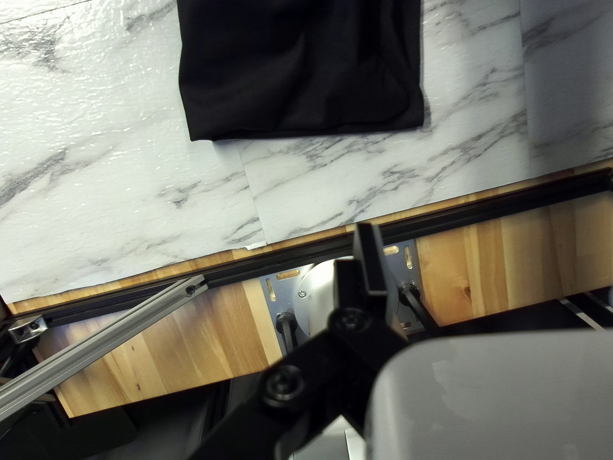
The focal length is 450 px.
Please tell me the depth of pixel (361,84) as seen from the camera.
About 44 cm
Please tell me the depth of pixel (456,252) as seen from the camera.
About 53 cm
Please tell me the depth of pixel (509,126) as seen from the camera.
About 48 cm
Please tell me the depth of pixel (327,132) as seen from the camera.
About 46 cm
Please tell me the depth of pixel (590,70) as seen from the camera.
About 46 cm
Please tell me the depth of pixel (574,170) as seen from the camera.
About 50 cm
